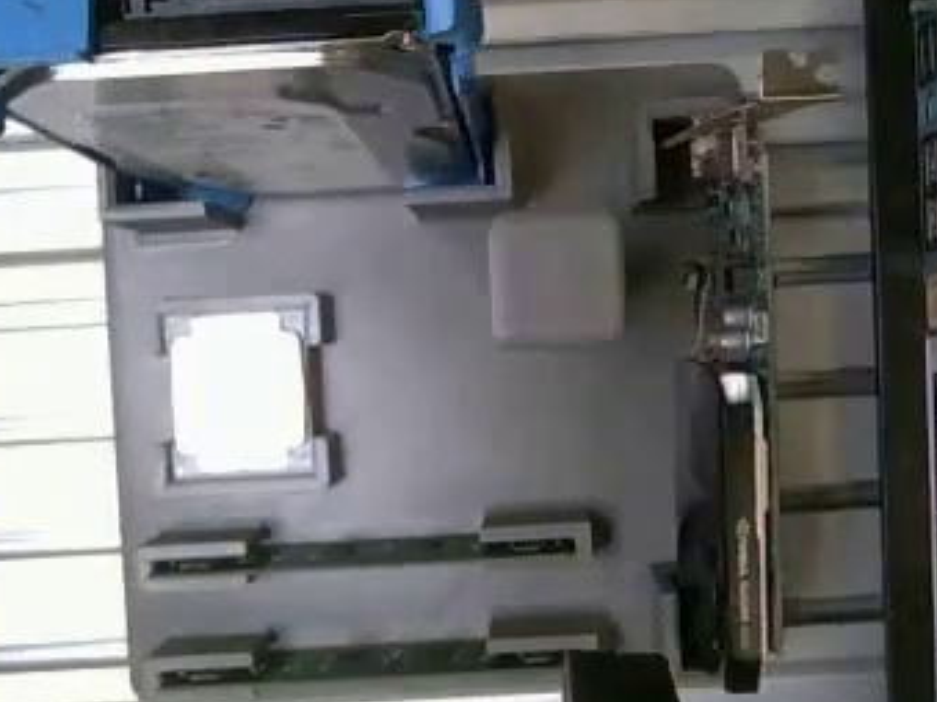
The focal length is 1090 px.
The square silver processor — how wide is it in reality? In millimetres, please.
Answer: ~48 millimetres
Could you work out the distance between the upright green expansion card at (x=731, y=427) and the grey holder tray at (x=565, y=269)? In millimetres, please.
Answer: ~89 millimetres
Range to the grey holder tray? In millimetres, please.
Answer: ~229 millimetres
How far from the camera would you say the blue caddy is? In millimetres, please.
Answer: ~229 millimetres
